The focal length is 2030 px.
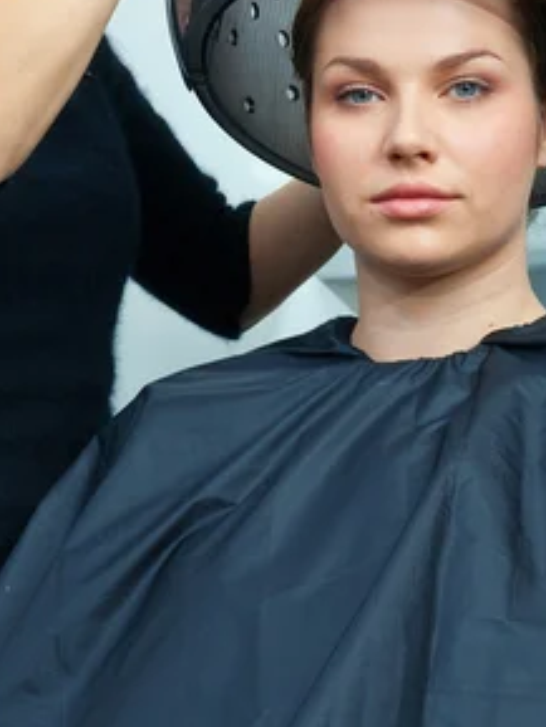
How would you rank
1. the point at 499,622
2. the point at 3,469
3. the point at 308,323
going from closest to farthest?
the point at 499,622, the point at 3,469, the point at 308,323

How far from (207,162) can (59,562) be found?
135cm

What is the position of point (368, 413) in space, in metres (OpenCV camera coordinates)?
(0.07, 0.04, 1.43)

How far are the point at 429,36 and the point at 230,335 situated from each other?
1.83ft

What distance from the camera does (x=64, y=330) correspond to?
5.06 ft

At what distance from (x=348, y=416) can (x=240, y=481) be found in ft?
0.29

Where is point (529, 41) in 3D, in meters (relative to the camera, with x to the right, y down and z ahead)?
(0.18, -0.23, 1.42)

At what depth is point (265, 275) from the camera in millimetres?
1845

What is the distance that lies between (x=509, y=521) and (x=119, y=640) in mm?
286

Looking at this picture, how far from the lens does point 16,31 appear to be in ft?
4.31

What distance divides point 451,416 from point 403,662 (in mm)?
199

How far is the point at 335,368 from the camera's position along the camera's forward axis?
4.92 ft

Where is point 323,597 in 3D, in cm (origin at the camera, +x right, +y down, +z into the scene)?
(3, 15, 131)

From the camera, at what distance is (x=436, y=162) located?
1.40 meters

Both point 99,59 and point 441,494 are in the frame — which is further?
point 99,59

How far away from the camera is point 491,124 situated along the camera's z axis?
4.63 ft

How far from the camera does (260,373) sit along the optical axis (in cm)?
153

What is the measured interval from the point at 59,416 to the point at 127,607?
19cm

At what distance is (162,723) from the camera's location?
1295 millimetres

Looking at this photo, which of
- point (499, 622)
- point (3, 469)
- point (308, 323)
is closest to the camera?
point (499, 622)

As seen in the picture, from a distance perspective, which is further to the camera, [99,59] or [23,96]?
[99,59]

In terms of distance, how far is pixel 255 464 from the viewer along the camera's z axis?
1441mm

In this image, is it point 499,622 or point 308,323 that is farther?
point 308,323
